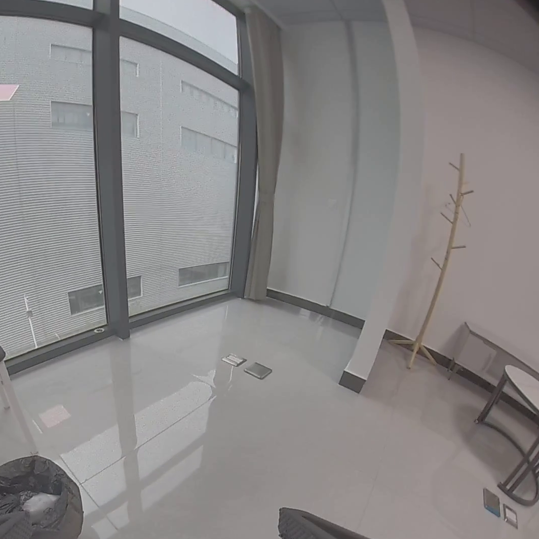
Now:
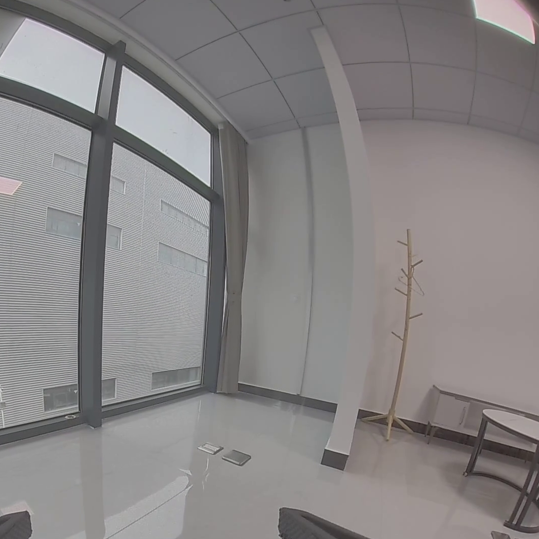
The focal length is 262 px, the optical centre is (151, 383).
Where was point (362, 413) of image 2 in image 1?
[389, 334]
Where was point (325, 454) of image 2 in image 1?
[344, 375]
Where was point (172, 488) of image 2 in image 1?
[196, 400]
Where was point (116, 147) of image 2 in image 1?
[123, 40]
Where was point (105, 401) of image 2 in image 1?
[132, 307]
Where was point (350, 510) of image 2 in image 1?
[357, 435]
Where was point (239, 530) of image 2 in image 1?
[253, 442]
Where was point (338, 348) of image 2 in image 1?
[374, 264]
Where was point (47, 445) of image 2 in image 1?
[80, 360]
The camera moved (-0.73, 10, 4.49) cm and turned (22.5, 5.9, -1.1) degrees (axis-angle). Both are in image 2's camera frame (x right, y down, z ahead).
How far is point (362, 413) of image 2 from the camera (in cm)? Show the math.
In image 1: (389, 334)
Lens distortion: too large to triangulate
Depth ≈ 205.2 cm
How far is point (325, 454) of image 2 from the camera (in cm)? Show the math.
In image 1: (344, 375)
Lens distortion: too large to triangulate
Depth ≈ 125.0 cm
